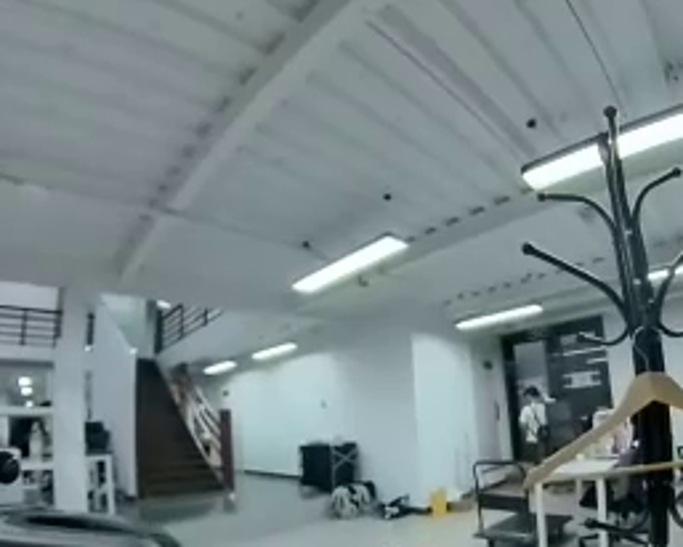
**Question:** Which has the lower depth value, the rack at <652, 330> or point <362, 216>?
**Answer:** rack at <652, 330>

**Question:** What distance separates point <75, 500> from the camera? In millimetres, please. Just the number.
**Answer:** 2789

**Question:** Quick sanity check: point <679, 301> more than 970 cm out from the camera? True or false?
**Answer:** False.

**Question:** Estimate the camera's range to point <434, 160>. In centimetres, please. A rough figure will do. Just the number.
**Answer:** 267

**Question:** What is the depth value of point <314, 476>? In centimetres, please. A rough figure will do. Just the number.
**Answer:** 518

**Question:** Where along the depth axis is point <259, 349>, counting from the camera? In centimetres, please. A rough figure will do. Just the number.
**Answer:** 541

